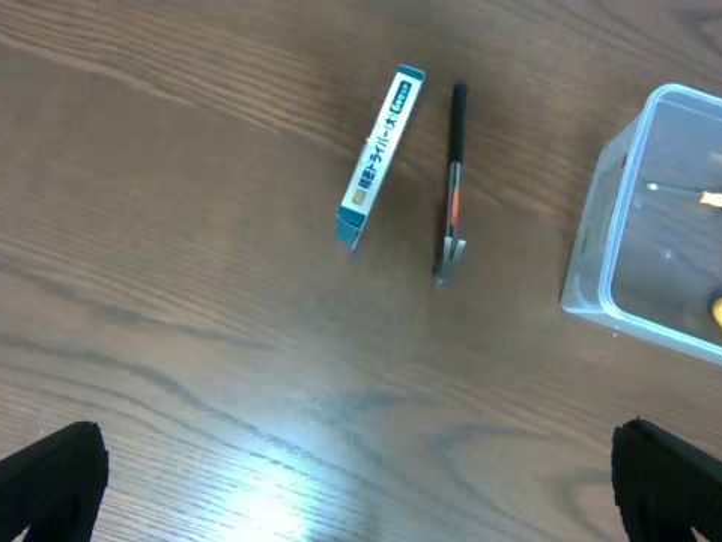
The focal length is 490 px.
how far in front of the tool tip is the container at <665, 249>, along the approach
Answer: About 340 mm
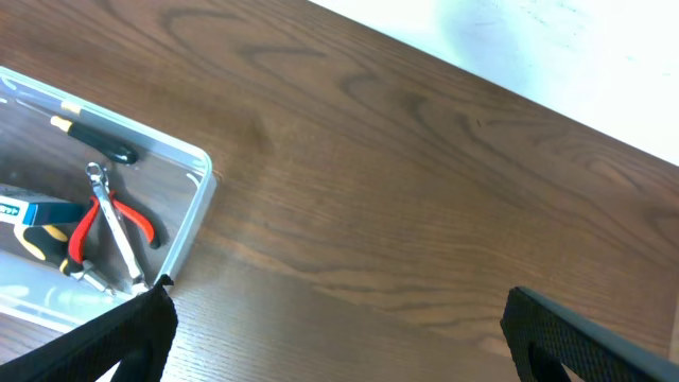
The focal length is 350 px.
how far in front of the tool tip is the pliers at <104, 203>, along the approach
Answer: About 265 mm
